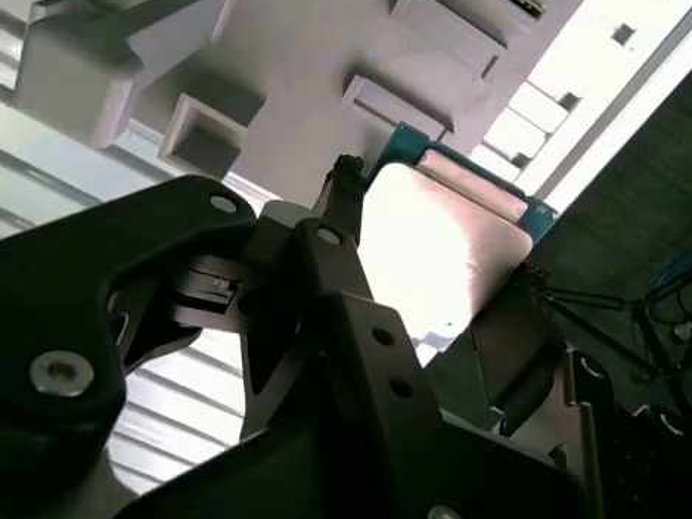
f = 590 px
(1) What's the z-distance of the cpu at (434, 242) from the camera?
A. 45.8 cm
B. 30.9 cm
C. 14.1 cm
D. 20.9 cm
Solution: C. 14.1 cm
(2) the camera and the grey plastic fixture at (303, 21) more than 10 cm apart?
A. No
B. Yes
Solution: B. Yes
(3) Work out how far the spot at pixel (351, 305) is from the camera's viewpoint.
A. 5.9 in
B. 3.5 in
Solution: B. 3.5 in
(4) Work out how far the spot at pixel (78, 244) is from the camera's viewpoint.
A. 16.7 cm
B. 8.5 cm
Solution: B. 8.5 cm
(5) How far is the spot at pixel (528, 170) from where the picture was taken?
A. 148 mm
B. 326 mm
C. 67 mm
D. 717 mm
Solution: B. 326 mm
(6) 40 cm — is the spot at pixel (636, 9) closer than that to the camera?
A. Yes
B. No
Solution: A. Yes
